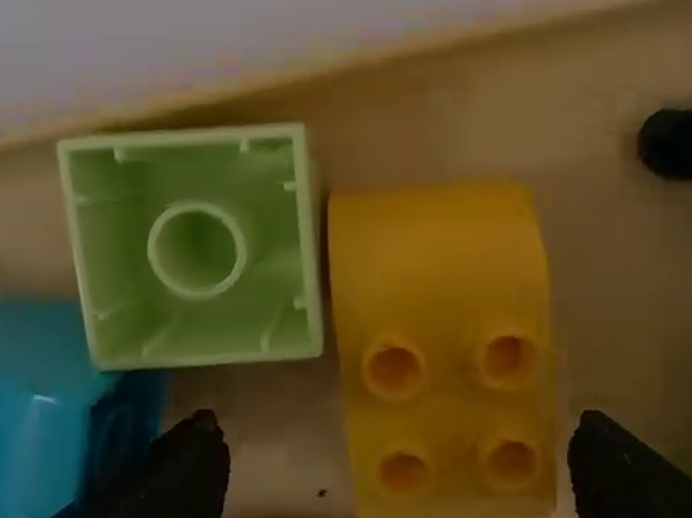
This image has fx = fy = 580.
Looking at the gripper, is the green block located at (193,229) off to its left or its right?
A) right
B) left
B
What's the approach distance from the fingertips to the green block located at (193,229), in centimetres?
0.6 cm
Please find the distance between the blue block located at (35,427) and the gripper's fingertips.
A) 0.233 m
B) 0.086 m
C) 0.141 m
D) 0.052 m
D
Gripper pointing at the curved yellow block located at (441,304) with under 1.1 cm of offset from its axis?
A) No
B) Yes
A
